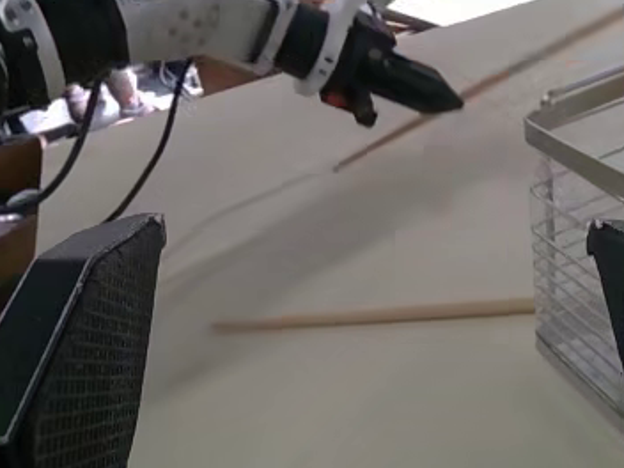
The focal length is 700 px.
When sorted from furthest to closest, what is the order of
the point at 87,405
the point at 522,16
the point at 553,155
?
the point at 522,16 → the point at 553,155 → the point at 87,405

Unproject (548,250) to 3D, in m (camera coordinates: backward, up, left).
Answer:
(-0.323, -0.007, -0.107)

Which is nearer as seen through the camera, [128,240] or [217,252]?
[128,240]

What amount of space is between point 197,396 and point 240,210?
182mm

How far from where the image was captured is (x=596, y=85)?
284mm

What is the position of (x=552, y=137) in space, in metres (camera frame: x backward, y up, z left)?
(-0.274, 0.038, -0.093)

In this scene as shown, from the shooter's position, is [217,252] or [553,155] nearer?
[553,155]

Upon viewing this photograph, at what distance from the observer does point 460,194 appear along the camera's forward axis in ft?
1.619

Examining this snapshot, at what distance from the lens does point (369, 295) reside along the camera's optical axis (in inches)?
16.80

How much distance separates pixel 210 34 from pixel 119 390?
0.380 m

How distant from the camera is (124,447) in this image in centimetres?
8.0

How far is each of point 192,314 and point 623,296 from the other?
1.210ft

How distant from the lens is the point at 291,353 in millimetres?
399

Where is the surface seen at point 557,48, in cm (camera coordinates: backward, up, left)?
(-66.5, 17.6, -23.2)

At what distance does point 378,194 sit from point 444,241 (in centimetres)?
7.7

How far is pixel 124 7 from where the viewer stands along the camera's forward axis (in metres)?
0.390

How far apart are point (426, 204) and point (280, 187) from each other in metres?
0.119

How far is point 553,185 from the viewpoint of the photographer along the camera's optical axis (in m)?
0.298

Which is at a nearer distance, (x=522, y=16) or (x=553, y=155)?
(x=553, y=155)

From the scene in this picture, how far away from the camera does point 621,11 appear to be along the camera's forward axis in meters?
0.709

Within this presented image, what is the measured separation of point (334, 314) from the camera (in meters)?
0.415

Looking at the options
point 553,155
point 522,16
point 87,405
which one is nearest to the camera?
point 87,405

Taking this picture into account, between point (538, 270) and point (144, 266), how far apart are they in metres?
0.267
